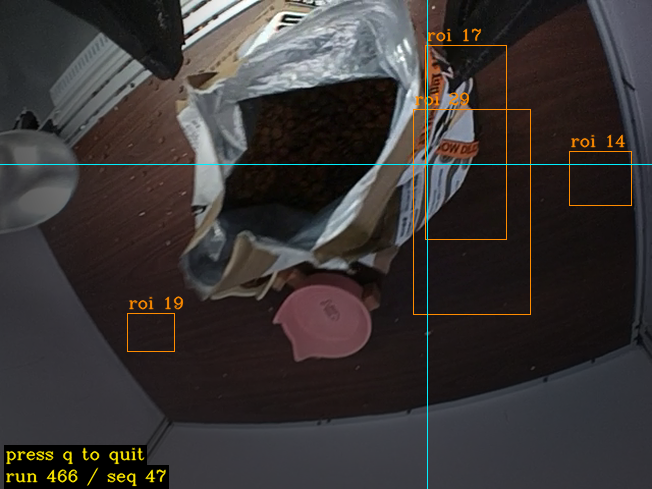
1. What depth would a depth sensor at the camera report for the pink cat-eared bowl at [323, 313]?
19.4 inches.
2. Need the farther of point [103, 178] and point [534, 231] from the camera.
Point [103, 178].
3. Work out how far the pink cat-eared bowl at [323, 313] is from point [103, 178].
17.6 inches.
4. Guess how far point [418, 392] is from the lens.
21.8 inches.
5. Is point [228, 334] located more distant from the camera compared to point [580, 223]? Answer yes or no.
Yes.
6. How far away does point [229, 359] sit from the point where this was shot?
24.6 inches.
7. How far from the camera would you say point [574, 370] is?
18.4 inches.
